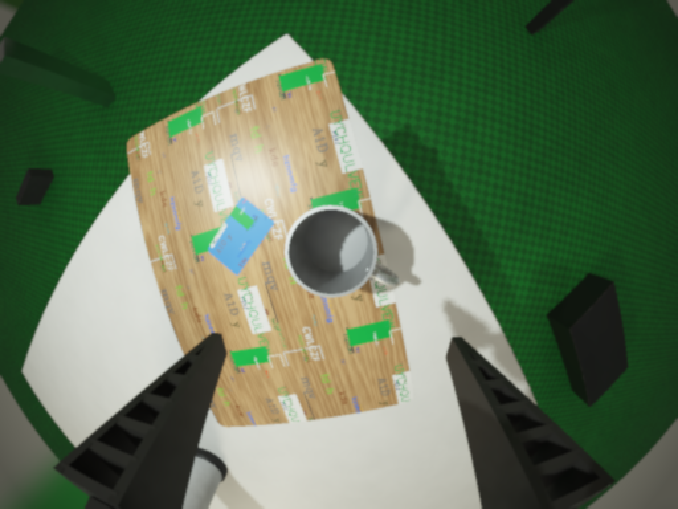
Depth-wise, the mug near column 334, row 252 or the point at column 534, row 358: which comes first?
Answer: mug near column 334, row 252
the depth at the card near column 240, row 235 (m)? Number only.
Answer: 0.348
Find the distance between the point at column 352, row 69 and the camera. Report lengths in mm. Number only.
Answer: 1080
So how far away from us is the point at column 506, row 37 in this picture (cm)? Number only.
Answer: 100.5
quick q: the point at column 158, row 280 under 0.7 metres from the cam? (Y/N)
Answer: Y
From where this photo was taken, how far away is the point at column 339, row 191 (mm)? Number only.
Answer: 337
